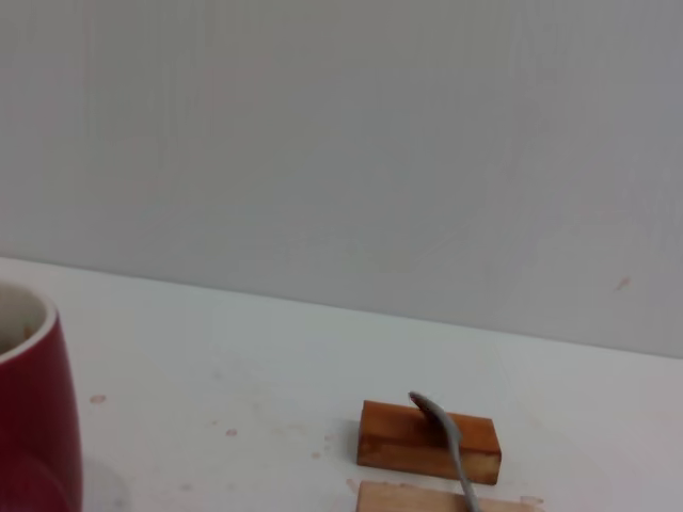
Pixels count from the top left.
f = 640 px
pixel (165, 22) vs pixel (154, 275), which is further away pixel (154, 275)
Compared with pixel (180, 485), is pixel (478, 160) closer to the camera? no
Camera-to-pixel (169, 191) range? 0.427 m
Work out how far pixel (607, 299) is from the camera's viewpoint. 0.423 m
